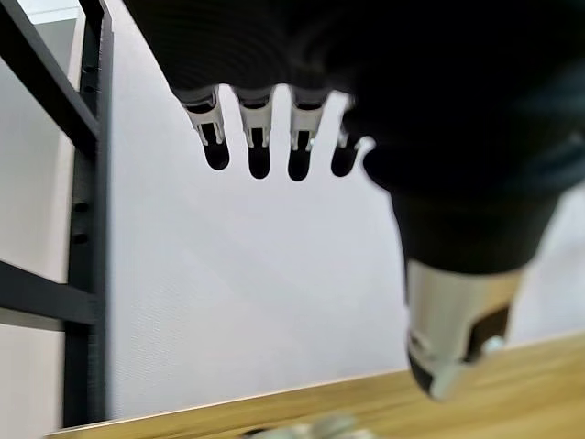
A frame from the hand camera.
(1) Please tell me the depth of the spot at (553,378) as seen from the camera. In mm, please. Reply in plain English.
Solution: The spot at (553,378) has a depth from the camera of 147 mm.
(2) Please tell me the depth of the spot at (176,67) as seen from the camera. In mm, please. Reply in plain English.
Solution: The spot at (176,67) has a depth from the camera of 72 mm.
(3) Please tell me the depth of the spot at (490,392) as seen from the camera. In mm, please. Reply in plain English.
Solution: The spot at (490,392) has a depth from the camera of 144 mm.
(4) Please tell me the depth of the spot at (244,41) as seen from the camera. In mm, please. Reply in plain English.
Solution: The spot at (244,41) has a depth from the camera of 62 mm.
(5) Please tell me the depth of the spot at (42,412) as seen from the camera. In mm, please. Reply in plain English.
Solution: The spot at (42,412) has a depth from the camera of 170 mm.
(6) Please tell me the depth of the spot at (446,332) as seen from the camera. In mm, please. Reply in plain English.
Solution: The spot at (446,332) has a depth from the camera of 62 mm.
